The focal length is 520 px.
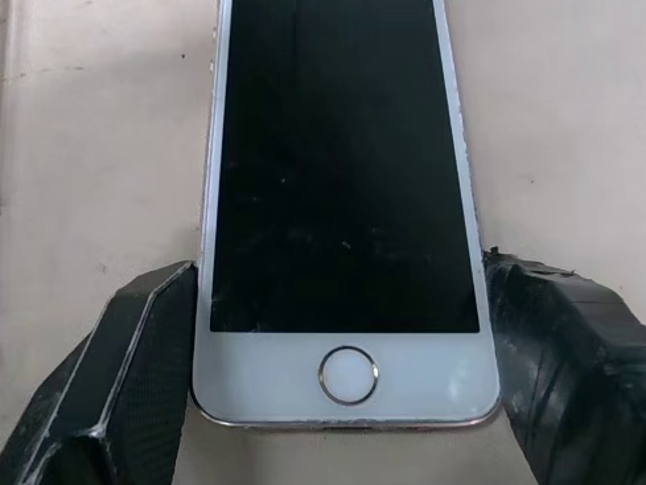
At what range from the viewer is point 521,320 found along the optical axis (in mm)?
86

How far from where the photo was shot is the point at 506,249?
0.369 ft

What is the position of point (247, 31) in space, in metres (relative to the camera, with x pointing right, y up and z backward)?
(-0.017, 0.048, -0.117)

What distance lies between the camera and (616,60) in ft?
0.43

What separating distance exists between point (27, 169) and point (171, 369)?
0.207ft

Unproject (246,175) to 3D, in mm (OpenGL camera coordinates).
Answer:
(-15, 14, -103)

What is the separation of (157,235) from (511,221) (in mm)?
76

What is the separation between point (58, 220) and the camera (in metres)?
0.11

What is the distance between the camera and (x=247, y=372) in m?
0.09

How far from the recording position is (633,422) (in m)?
0.06

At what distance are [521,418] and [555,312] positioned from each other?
0.02 metres

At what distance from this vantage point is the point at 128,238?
10.7 cm

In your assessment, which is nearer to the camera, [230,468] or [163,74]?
[230,468]

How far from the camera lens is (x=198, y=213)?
4.35 inches

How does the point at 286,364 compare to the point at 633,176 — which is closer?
the point at 286,364

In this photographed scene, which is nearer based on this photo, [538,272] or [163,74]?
[538,272]

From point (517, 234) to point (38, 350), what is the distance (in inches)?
3.95
